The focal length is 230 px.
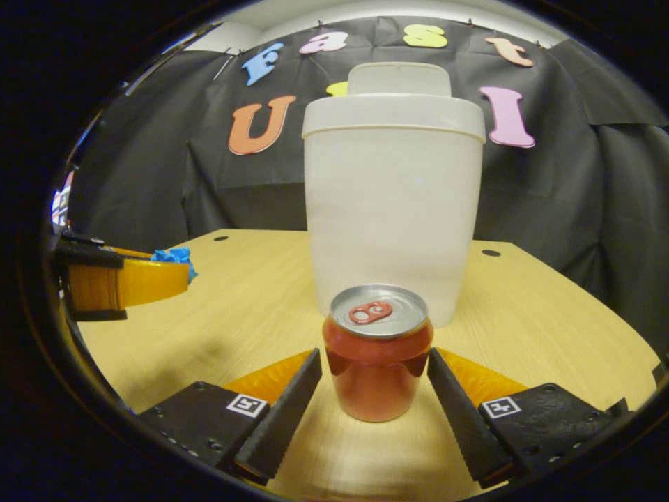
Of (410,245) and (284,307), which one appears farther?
(284,307)

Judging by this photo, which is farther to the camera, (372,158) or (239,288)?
(239,288)

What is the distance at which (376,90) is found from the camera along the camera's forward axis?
30.9 centimetres

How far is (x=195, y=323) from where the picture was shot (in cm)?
26.5

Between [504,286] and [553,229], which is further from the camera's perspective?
[553,229]

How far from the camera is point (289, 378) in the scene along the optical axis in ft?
0.348

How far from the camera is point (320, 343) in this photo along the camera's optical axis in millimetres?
236

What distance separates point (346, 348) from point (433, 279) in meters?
0.161

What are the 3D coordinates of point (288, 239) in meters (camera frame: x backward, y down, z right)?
(-0.684, -0.040, -0.145)

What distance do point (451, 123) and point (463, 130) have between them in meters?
0.014

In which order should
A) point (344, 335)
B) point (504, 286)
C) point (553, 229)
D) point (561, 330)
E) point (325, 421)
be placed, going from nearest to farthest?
1. point (344, 335)
2. point (325, 421)
3. point (561, 330)
4. point (504, 286)
5. point (553, 229)

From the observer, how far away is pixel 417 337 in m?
0.103

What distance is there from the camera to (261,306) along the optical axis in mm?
317

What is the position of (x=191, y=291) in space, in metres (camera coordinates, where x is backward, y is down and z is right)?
(-0.358, 0.082, -0.280)

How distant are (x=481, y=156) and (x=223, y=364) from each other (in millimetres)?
377

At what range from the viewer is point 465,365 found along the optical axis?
99 mm

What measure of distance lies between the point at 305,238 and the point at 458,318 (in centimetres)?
52.9

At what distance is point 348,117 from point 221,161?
0.869 m

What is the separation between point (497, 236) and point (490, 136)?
38.6 cm

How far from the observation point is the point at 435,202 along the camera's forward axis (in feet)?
0.643

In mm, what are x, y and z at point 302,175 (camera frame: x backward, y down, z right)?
(-734, -295, -122)

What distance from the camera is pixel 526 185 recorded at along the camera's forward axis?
0.488 meters

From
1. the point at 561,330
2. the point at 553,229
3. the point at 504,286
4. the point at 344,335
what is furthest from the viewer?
the point at 553,229
